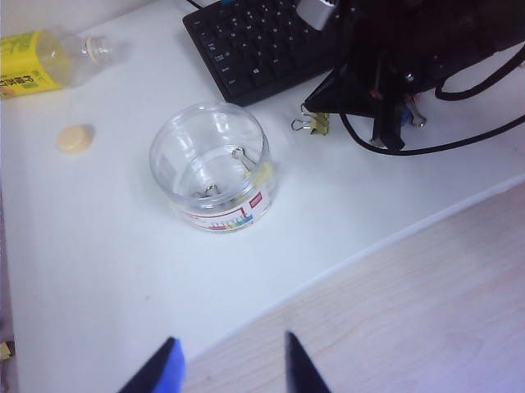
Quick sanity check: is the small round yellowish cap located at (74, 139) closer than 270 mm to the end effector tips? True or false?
False.
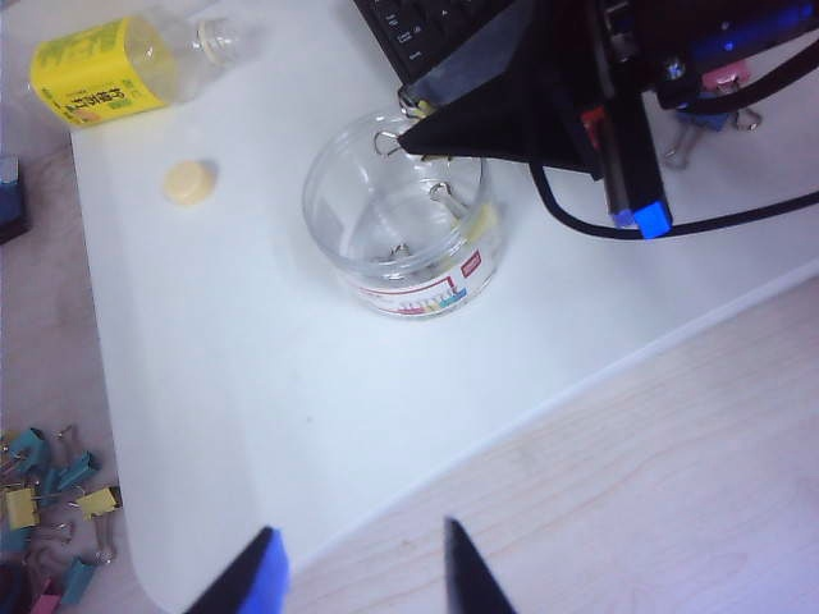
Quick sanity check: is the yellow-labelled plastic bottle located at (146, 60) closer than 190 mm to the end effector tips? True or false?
False.
